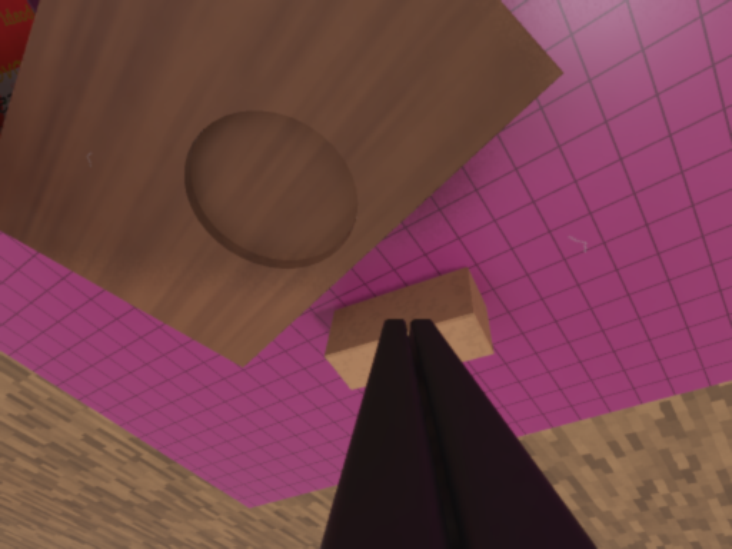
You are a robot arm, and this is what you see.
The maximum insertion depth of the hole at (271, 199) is 0.4 centimeters.
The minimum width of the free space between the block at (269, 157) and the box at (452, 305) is 2.3 centimeters.
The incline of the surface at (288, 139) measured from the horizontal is 0°.
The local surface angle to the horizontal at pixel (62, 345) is 0°.
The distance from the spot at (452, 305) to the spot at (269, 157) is 7.9 centimeters.
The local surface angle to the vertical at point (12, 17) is 0°.
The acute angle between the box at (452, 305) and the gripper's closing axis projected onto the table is 28°.
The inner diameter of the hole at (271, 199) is 4.4 centimeters.
